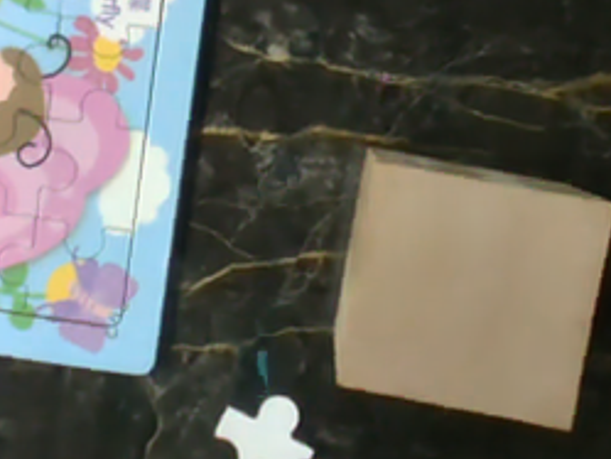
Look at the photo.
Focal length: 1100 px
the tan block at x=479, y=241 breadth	0.06 metres
